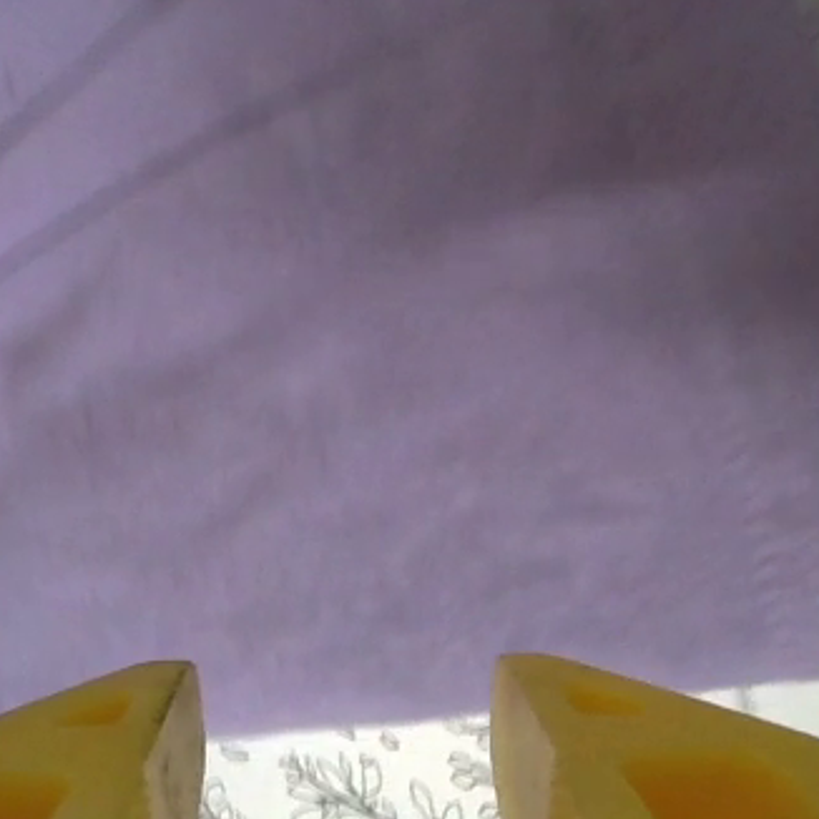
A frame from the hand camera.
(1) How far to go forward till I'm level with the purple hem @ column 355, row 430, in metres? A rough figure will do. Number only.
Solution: 0.06
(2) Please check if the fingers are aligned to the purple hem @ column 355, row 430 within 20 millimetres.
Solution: Yes.
